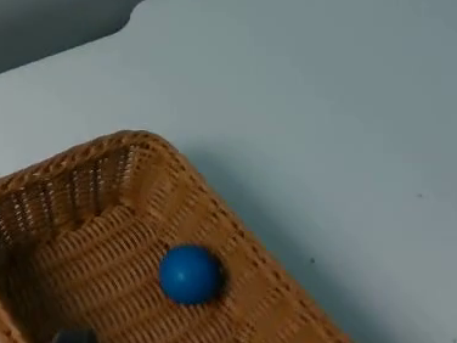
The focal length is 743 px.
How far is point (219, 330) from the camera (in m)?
0.557
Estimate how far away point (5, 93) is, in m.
0.700
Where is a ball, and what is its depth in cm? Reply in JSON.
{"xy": [190, 274], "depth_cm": 54.4}
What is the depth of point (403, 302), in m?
0.605
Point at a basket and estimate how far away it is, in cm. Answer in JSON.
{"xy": [34, 180], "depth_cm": 54.7}
